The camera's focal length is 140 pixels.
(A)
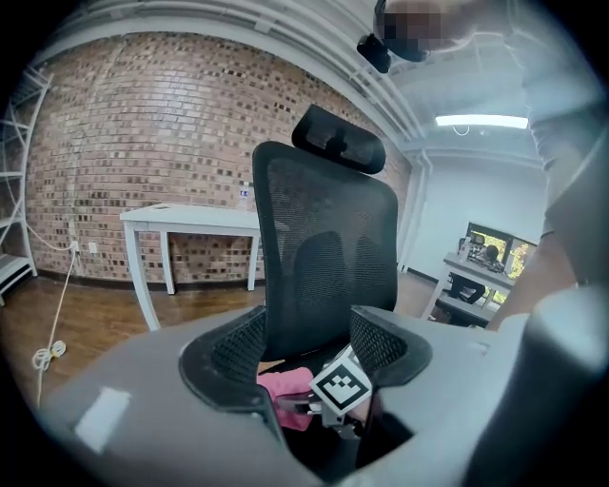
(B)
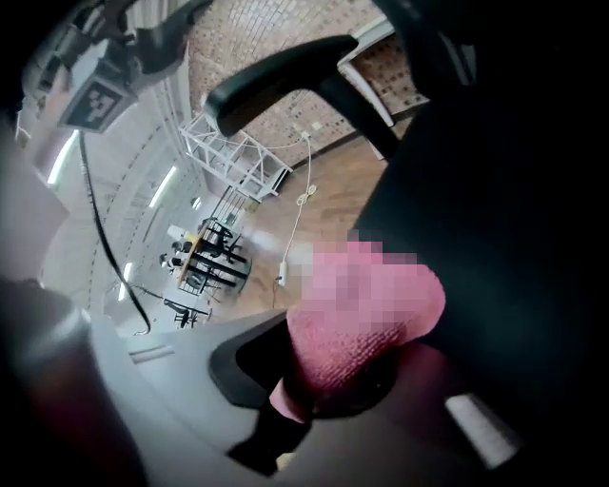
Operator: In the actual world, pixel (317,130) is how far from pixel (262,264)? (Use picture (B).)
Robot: 169.7 cm
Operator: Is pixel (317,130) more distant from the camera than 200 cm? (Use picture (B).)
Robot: No
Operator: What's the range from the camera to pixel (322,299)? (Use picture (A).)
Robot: 31.7 cm
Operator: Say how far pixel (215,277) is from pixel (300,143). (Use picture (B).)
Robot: 221.1 cm
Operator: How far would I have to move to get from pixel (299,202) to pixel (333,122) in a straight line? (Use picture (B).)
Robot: 96.3 cm
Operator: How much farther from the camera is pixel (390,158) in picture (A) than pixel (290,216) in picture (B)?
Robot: 49.0 cm
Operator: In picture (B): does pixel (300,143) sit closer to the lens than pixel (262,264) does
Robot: No
